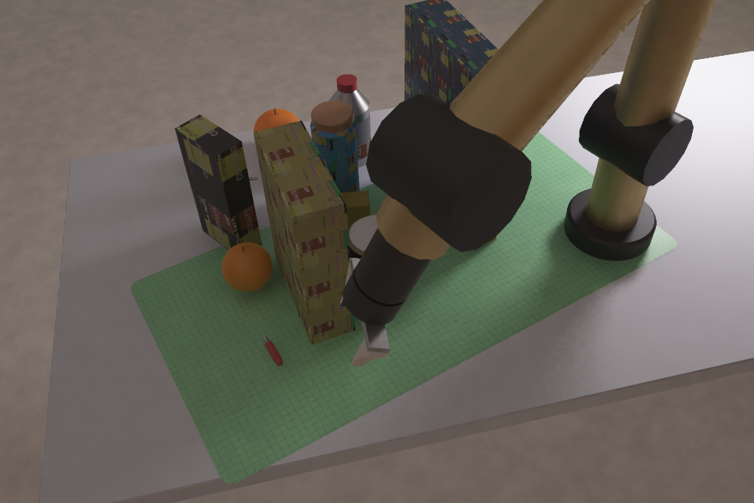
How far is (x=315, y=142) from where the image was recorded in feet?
3.291

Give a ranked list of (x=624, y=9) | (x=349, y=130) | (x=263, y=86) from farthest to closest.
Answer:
(x=263, y=86) > (x=349, y=130) > (x=624, y=9)

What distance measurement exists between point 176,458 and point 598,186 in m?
0.621

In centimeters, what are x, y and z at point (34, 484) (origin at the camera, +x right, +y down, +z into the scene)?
(-73.5, 49.9, 155.7)

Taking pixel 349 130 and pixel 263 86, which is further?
pixel 263 86

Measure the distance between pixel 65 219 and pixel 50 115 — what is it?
1619 mm

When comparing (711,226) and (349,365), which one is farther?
(711,226)

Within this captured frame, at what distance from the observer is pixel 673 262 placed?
0.990 meters

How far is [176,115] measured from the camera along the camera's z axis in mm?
2475

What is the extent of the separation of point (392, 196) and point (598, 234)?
1.559ft

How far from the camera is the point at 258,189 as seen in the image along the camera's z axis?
1115 mm

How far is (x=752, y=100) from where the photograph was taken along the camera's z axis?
124.4 cm

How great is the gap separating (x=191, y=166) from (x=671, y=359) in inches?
25.61

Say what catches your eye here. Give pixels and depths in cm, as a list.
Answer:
- box [219,182]: 91.5 cm

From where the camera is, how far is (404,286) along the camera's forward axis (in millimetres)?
656

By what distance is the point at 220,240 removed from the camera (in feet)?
3.358

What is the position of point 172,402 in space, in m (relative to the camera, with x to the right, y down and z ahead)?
(-0.241, 0.177, 0.855)

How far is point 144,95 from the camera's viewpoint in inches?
100.95
